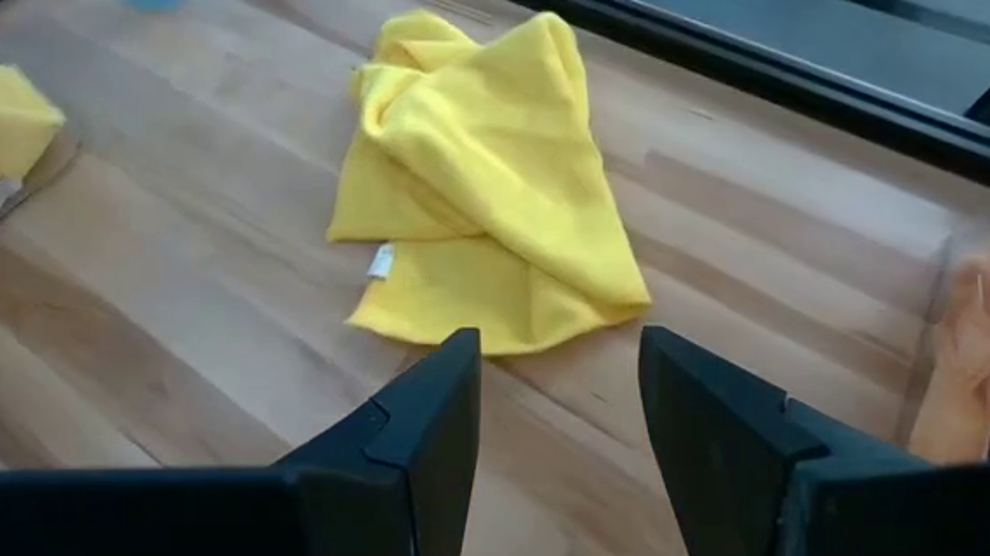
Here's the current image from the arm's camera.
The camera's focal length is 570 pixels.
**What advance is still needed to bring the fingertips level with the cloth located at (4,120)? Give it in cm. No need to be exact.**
Looks like 24 cm.

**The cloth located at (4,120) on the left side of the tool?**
yes

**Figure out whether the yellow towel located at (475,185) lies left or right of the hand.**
Left, I think.

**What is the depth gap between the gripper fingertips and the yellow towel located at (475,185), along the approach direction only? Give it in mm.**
199 mm along the approach axis.

